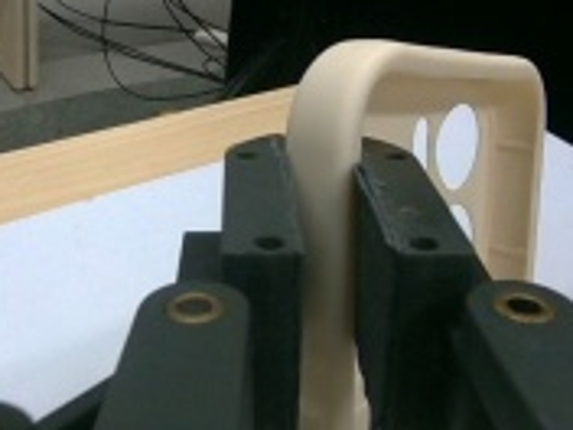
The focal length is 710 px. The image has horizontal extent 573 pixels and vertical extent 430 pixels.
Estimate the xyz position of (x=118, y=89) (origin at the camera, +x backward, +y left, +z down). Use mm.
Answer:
(-1870, 453, -340)

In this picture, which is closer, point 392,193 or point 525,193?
point 392,193

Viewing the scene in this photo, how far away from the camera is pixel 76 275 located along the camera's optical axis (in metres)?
0.388

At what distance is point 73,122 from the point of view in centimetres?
171.3

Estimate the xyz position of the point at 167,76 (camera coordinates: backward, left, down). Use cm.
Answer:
(-196.7, 33.8, -39.4)

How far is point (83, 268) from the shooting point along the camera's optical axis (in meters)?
0.392

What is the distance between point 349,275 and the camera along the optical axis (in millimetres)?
99

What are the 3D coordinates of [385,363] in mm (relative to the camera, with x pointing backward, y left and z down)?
(-83, -11, 17)

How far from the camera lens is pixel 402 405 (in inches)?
3.28

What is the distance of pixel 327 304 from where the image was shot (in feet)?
0.329

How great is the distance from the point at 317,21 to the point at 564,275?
1.140m

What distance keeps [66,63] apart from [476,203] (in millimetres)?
1909

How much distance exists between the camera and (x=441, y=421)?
84mm

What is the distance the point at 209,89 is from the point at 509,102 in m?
1.818

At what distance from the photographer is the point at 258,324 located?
8.2 cm

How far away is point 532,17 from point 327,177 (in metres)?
1.223

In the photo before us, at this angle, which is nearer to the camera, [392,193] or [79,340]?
[392,193]

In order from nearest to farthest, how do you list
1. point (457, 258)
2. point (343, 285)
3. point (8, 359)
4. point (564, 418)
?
point (564, 418) < point (457, 258) < point (343, 285) < point (8, 359)

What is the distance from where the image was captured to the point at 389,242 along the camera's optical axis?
0.080 metres

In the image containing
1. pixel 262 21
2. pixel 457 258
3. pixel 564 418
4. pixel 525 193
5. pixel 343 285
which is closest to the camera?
pixel 564 418

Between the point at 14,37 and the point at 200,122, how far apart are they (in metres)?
1.317

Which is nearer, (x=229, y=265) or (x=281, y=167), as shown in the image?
(x=229, y=265)

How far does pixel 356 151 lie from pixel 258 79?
1.514m
